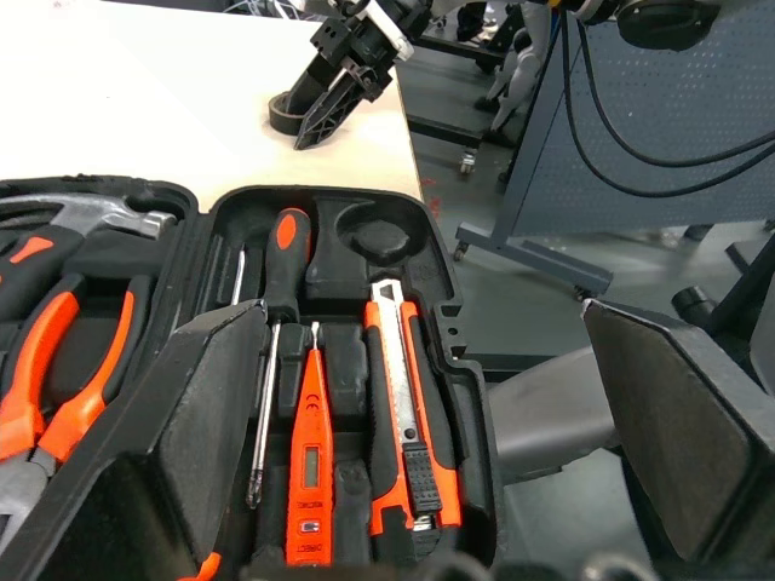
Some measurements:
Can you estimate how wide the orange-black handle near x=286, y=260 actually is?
Maybe 0.023 metres.
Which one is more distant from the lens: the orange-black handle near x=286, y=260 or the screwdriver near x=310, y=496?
Probably the orange-black handle.
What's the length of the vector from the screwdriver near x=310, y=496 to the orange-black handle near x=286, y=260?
roughly 0.133 metres
